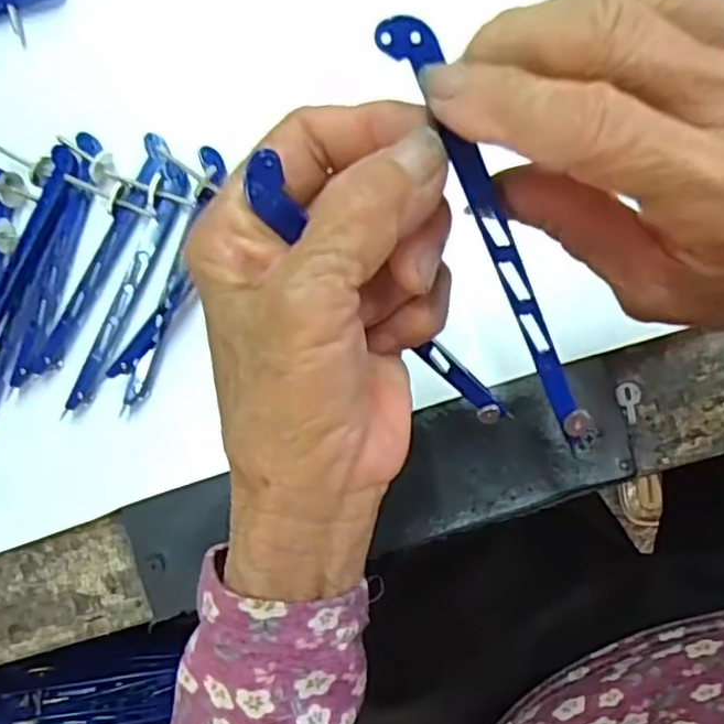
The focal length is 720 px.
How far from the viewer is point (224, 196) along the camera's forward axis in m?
0.190

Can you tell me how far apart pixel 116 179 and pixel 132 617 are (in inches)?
7.83

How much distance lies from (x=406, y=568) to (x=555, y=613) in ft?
0.294

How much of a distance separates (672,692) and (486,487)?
0.114 metres

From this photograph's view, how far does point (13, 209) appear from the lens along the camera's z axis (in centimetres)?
35.4

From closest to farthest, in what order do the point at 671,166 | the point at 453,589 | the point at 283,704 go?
the point at 671,166
the point at 283,704
the point at 453,589

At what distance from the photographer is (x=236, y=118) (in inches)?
14.09

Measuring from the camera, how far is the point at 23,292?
0.340 metres

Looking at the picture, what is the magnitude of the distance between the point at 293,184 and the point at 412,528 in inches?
5.95

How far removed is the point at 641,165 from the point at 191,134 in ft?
0.830

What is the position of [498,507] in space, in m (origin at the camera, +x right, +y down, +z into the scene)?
(0.057, 0.060, 0.287)

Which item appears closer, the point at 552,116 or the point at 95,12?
the point at 552,116

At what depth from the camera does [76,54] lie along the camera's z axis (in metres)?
0.372

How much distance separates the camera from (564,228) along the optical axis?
0.193m

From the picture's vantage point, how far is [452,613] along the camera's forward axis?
0.385 m

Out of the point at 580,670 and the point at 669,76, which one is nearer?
the point at 669,76

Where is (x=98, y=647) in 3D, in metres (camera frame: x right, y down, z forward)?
(-0.161, 0.175, 0.425)

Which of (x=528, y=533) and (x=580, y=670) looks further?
(x=528, y=533)

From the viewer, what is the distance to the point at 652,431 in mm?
295

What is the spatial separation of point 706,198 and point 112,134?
11.27 inches

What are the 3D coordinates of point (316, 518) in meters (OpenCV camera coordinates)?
(-0.012, 0.042, 0.187)

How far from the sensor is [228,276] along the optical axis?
18.5 centimetres

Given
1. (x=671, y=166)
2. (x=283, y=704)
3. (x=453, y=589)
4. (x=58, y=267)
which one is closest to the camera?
(x=671, y=166)
